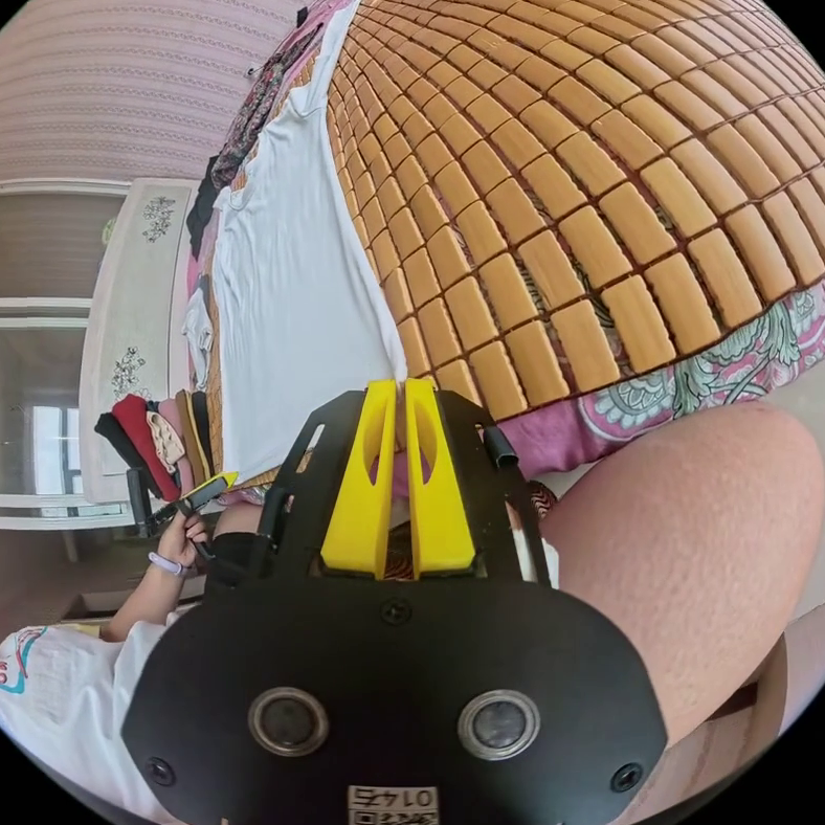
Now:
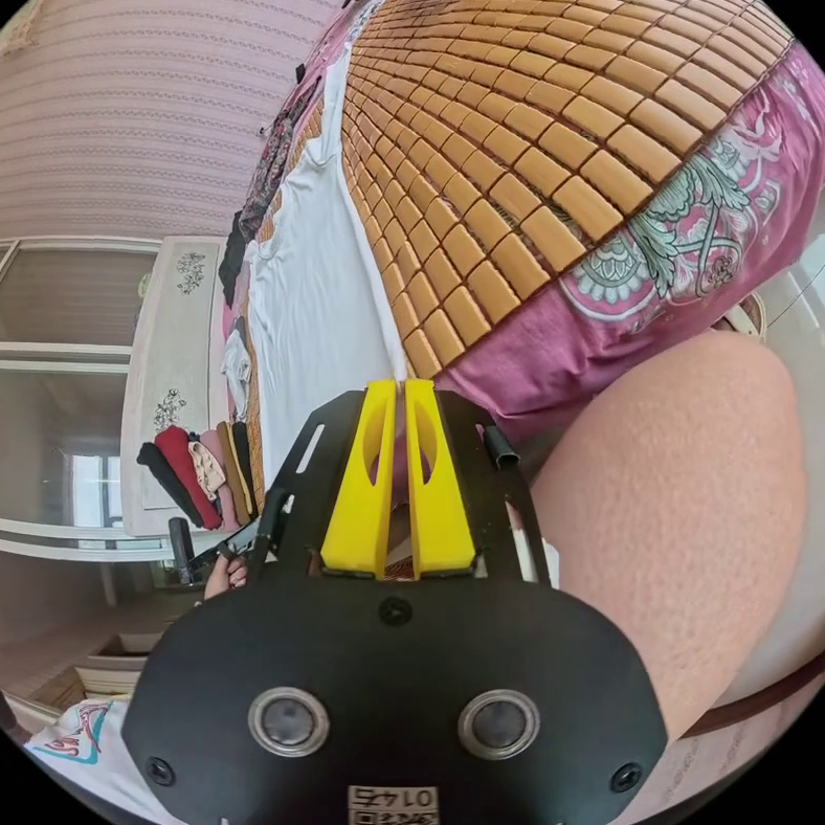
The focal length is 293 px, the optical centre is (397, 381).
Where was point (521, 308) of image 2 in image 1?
[526, 411]
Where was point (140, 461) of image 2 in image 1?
[99, 430]
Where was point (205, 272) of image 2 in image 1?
[173, 219]
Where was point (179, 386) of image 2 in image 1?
[138, 344]
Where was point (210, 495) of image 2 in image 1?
[169, 468]
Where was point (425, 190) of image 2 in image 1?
[432, 209]
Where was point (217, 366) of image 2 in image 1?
[178, 325]
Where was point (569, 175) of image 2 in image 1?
[629, 270]
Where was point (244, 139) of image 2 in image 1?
[230, 79]
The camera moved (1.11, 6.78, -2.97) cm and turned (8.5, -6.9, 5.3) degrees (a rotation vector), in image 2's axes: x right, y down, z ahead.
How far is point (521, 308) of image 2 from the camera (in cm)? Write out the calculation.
Match in image 1: (526, 411)
Lens distortion: too large to triangulate
Depth by eye ≈ 15.2 cm
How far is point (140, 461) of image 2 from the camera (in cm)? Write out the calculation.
Match in image 1: (99, 430)
Lens distortion: too large to triangulate
Depth by eye ≈ 67.8 cm
